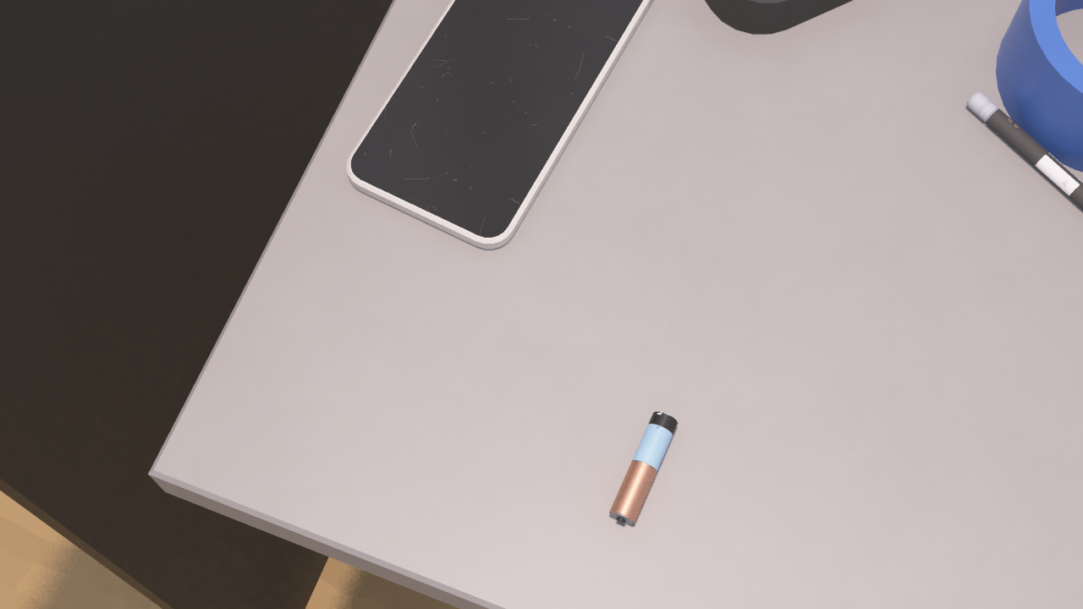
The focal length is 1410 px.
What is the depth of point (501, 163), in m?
0.590
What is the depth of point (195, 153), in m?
0.745
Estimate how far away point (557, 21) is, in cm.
61.7
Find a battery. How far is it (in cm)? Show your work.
Location: (643, 468)
Endpoints: (619, 522), (667, 414)
Apparent size = √((667 − 619)² + (522 − 414)²) = 118 px
Actual size ≈ 4.6 cm
Distance from the camera = focal length × actual size ÷ apparent size = 1410 × 4.6 ÷ 118 = 55.0 cm
